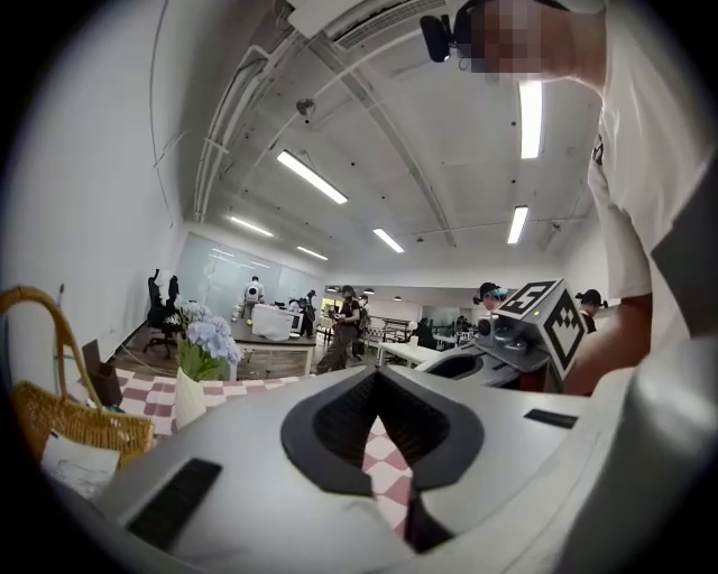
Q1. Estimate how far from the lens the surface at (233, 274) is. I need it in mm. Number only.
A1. 3950

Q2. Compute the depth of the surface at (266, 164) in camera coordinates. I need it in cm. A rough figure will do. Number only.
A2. 260

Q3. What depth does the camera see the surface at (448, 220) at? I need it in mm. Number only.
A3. 3503

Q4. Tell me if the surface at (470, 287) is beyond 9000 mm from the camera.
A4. No

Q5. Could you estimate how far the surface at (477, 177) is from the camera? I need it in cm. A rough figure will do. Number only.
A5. 216

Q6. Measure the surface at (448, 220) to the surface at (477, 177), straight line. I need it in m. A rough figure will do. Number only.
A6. 1.37

